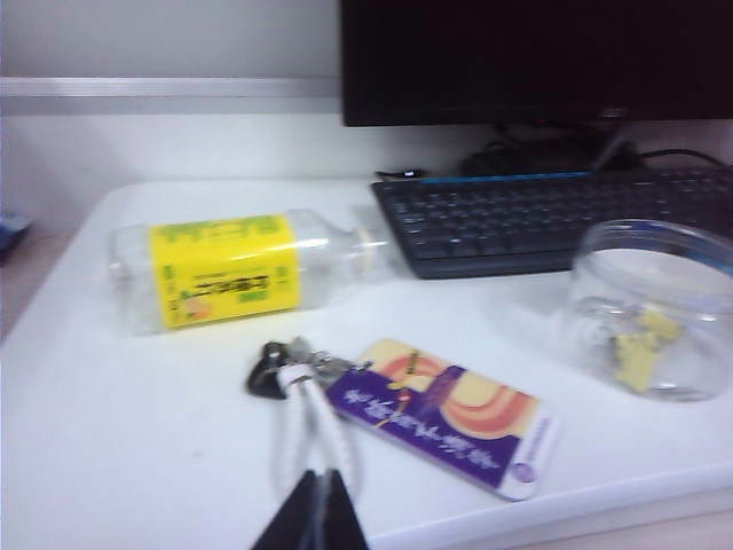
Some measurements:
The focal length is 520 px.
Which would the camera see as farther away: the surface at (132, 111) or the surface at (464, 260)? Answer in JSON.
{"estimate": "surface at (132, 111)"}
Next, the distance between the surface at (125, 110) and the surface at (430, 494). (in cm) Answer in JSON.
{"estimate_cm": 48.9}
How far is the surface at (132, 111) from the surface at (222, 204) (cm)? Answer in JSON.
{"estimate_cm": 13.8}
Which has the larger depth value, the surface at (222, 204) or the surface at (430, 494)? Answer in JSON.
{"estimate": "surface at (222, 204)"}
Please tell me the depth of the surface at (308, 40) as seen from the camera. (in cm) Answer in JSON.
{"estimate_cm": 54.3}
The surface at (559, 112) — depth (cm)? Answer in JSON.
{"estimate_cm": 52.0}
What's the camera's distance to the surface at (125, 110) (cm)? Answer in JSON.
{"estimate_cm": 53.1}
